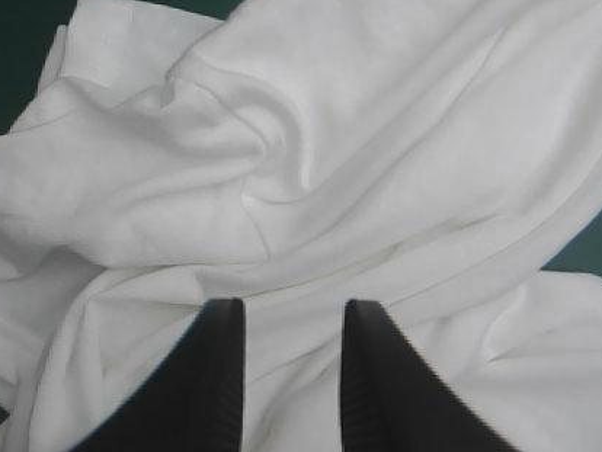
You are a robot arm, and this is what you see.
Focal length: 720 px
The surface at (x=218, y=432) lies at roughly 93 mm from the camera.
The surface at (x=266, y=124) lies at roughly 258 mm from the camera.
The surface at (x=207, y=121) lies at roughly 255 mm from the camera.
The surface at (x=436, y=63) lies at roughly 246 mm from the camera.
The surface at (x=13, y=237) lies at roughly 247 mm from the camera.
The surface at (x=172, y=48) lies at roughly 267 mm from the camera.
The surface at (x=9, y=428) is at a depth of 248 mm.
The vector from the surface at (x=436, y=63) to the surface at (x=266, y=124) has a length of 64 mm.
